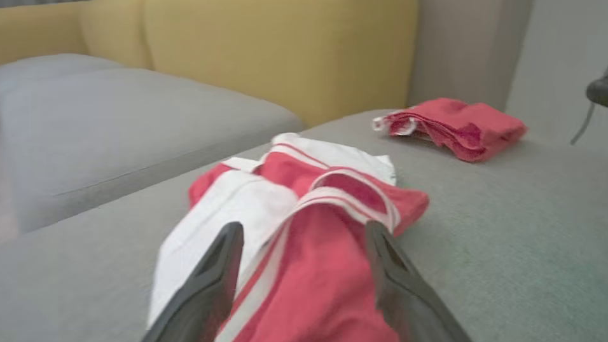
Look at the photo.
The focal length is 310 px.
Query: Which is at a greater distance from the camera, the point at (600, 331) or the point at (559, 81)?
Result: The point at (559, 81) is further away.
Query: depth of the point at (88, 45) relative to the point at (200, 35), how much more
Result: Looks like 1101 millimeters.
Query: Is it the case that the point at (529, 208) is closer to the camera than the point at (579, 13)? Return a boolean.
Result: True
